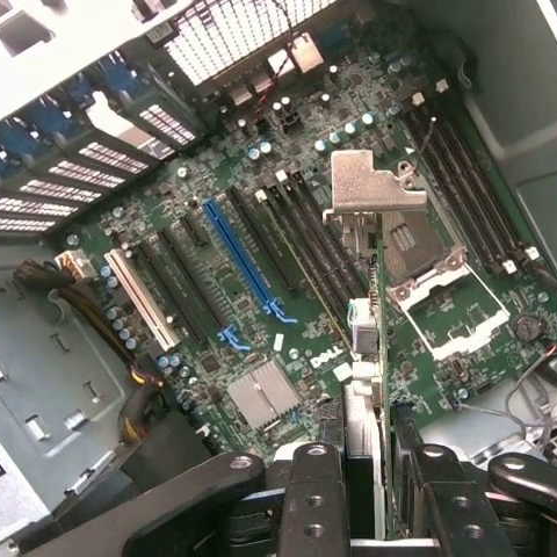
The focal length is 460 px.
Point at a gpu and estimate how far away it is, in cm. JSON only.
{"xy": [371, 192], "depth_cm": 13.4}
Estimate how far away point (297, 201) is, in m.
0.350
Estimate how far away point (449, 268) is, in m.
0.356
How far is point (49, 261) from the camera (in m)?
0.338
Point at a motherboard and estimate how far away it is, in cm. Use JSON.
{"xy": [259, 395], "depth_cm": 36.0}
